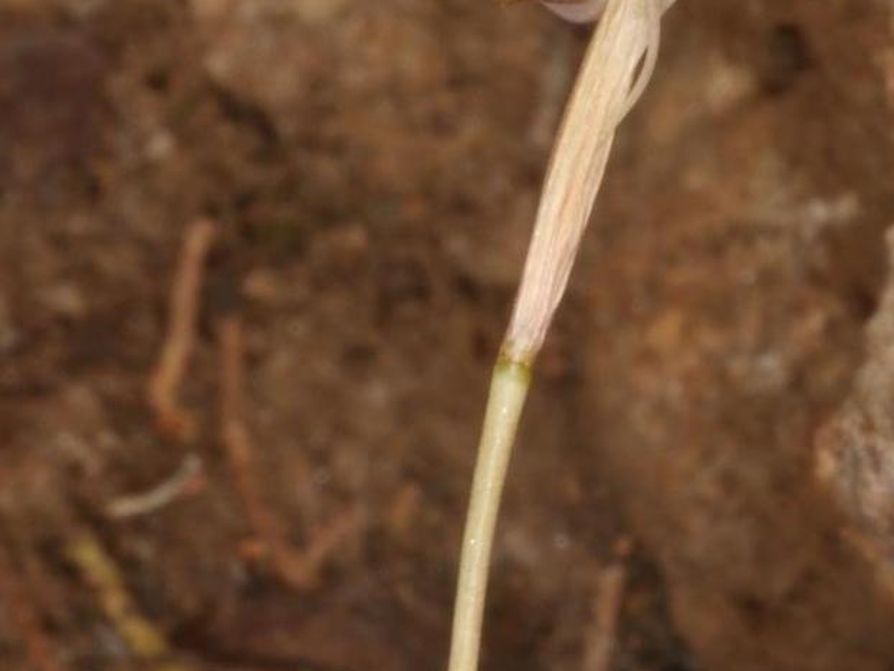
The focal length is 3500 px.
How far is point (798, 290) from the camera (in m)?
0.183
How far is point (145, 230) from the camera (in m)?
0.198
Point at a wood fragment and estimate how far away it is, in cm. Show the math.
Position in the image: (180, 334)
Edge pixels: (166, 433), (200, 219)
Size in the image = √((200 - 166)² + (433 - 219)²) = 217 px
Actual size ≈ 1.2 cm
Distance from the camera = focal length · actual size / size in the image = 3500 · 1.2 / 217 = 19.4 cm
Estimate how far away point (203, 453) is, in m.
0.189
